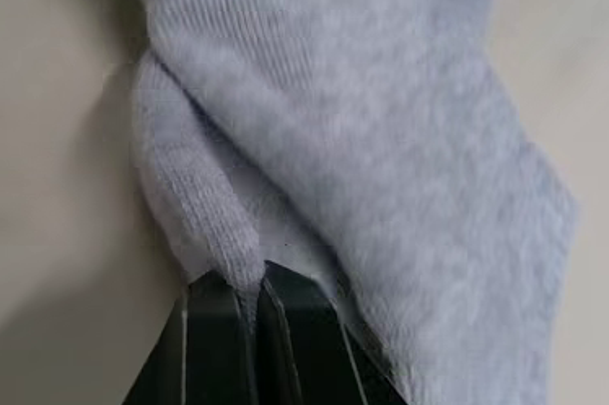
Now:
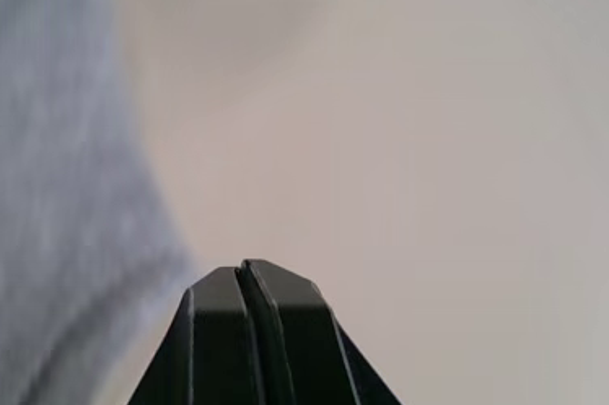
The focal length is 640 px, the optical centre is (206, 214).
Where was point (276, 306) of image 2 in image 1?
on the gripper
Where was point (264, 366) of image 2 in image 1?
on the gripper
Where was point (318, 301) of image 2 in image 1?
on the gripper
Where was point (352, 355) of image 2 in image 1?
on the gripper
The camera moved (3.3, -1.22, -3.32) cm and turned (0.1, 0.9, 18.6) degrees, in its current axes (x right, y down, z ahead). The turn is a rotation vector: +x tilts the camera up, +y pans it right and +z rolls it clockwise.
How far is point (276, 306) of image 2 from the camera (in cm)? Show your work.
Same point in image 1: it moves with the camera, so can't triangulate
Depth by eye ≈ 7.5 cm
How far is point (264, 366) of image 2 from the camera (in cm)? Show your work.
Same point in image 1: it moves with the camera, so can't triangulate
Depth by eye ≈ 6.8 cm
